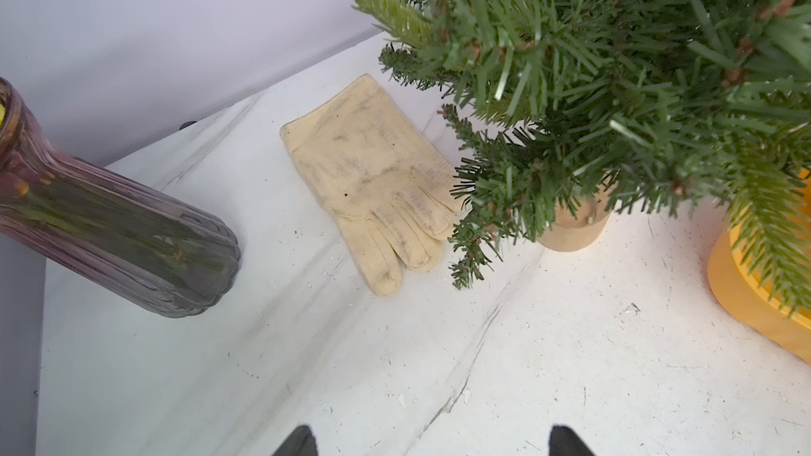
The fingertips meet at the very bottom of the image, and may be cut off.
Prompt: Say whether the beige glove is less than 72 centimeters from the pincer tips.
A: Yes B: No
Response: A

